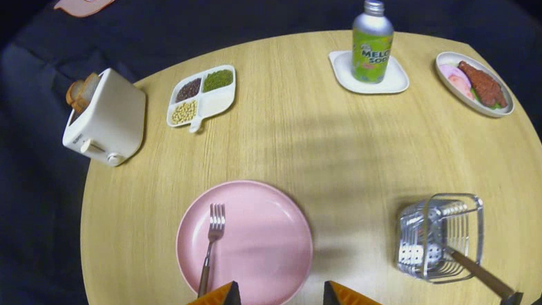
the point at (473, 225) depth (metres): 0.21
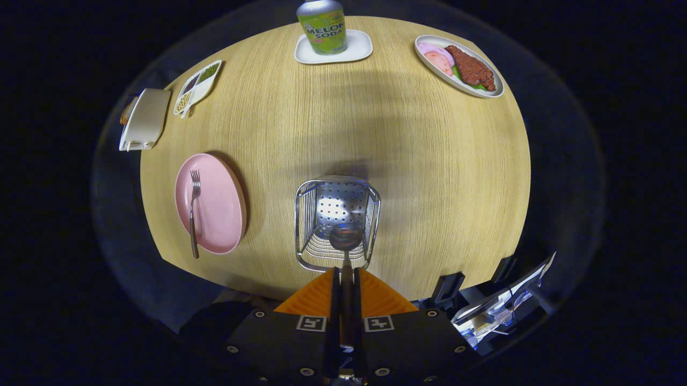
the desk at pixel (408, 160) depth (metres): 0.23
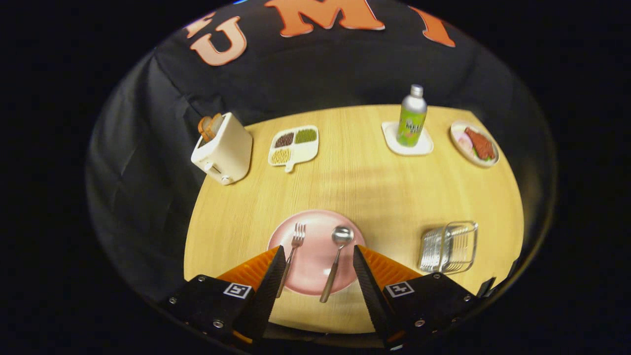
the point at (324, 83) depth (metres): 0.52
